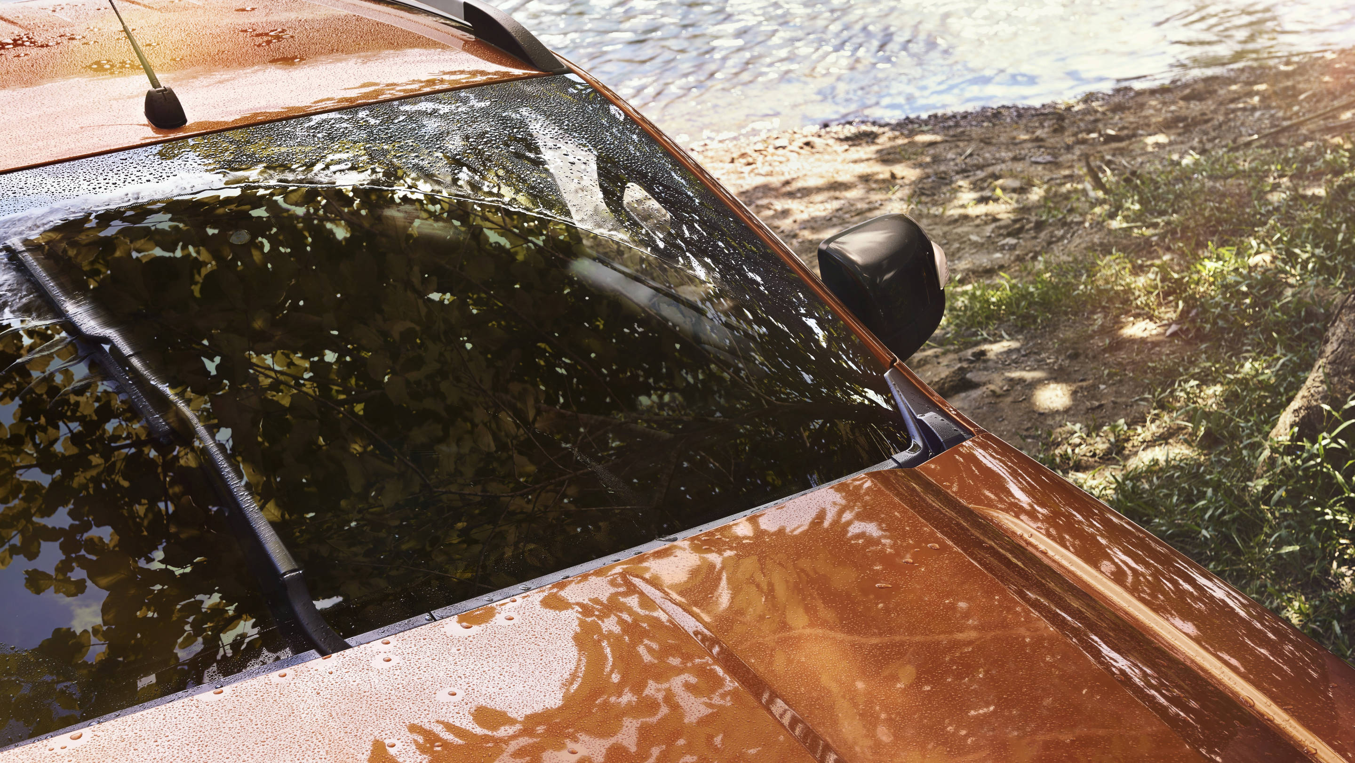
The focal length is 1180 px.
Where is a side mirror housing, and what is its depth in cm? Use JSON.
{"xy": [888, 279], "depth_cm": 162.9}
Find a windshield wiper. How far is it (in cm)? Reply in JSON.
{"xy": [220, 461], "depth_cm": 119.3}
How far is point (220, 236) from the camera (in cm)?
128.0
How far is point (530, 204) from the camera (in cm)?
148.8
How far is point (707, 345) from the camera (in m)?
1.46
